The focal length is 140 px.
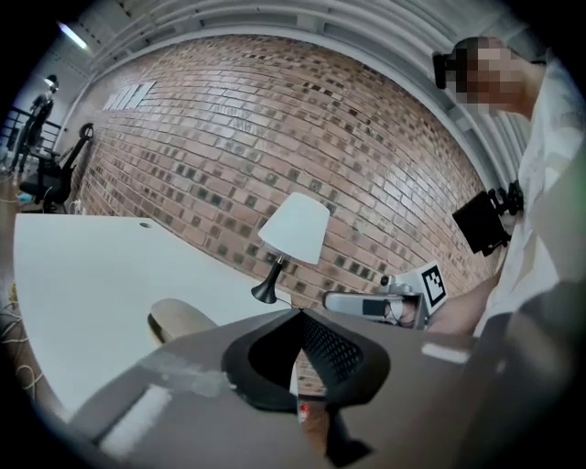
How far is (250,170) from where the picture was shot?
53.3 centimetres

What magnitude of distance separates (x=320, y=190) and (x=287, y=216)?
0.840ft

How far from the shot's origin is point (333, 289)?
23.36 inches

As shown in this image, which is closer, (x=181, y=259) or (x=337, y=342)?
(x=337, y=342)

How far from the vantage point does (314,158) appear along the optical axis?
1.806ft

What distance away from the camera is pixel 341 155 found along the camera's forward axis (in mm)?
559

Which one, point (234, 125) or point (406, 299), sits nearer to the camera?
point (406, 299)

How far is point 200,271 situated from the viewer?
0.41 m

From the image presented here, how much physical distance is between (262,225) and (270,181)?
18.6cm

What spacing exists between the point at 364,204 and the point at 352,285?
377 mm

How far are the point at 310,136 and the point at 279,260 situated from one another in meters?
0.56

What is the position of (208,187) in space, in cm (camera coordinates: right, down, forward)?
(-38.2, -21.4, 52.2)

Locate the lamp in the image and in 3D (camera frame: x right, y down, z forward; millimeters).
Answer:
(296, 229), at (0, -20, 385)

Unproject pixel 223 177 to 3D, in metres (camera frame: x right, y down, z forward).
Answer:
(-0.310, -0.255, 0.525)

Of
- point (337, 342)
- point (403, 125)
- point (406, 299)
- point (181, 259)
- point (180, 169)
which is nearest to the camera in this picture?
point (337, 342)

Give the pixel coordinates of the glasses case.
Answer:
[179,321]

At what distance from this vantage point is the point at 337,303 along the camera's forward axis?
16.5 cm

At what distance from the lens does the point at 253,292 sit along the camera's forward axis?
44.6 centimetres

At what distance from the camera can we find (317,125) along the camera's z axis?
1.775 ft
